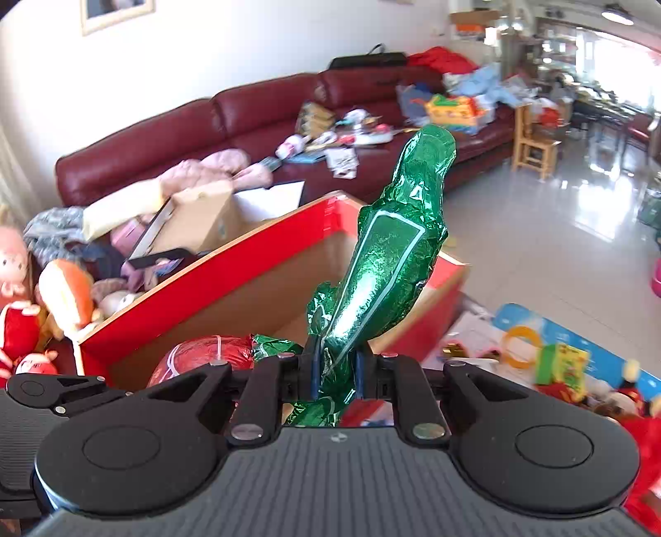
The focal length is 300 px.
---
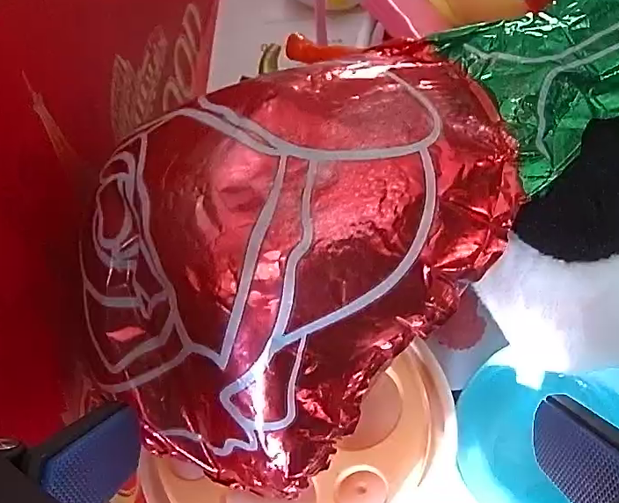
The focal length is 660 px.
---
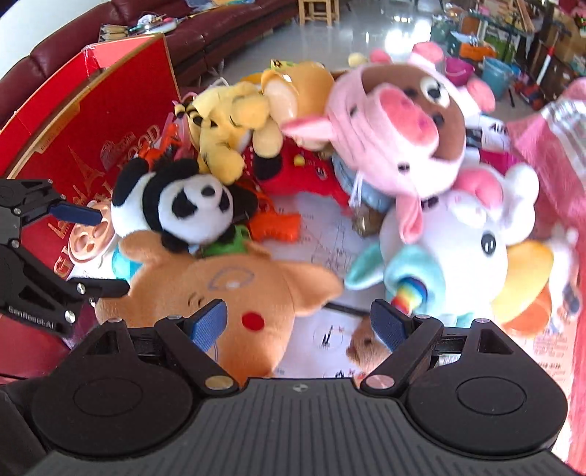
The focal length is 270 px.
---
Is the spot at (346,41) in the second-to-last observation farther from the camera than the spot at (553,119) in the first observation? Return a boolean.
false
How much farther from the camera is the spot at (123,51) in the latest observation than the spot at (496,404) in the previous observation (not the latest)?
0.17 metres
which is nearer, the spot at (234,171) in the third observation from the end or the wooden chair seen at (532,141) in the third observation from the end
the spot at (234,171) in the third observation from the end
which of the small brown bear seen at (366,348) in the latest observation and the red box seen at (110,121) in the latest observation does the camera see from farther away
the red box
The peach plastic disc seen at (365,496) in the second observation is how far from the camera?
0.19 metres
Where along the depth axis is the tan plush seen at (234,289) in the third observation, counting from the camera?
0.21 metres
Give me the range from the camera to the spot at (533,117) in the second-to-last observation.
0.15 metres
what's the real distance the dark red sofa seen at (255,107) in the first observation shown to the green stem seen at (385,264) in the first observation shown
1.72 metres
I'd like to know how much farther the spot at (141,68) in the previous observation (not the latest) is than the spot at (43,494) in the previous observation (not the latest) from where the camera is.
0.18 metres
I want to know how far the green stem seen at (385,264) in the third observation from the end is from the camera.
0.11 metres
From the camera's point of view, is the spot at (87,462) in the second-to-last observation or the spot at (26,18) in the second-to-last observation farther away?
the spot at (26,18) in the second-to-last observation
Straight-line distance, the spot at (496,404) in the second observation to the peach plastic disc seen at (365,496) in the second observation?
0.06 metres
